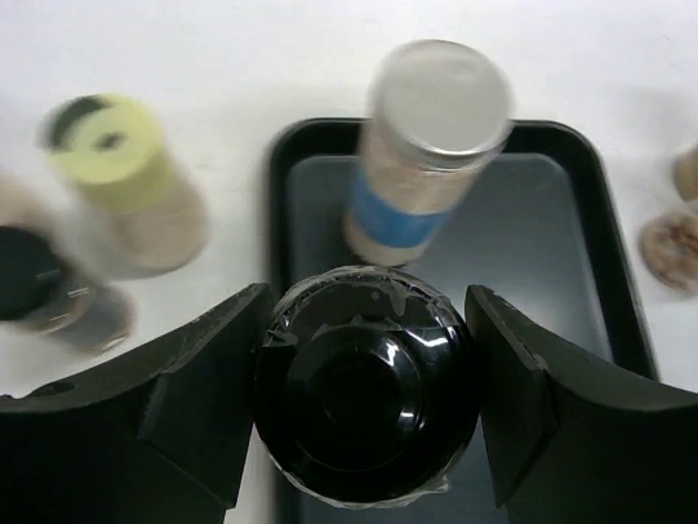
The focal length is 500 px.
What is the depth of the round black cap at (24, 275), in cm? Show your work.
True size ~ 3.5 cm
Endpoints: (24, 230), (24, 315)
Size in the image = 315 - 230 = 85 px
Depth = focal length * true size / size in the image = 500 * 3.5 / 85 = 20.6 cm
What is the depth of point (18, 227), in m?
0.20
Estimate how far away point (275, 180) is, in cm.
32.2
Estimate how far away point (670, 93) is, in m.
0.44
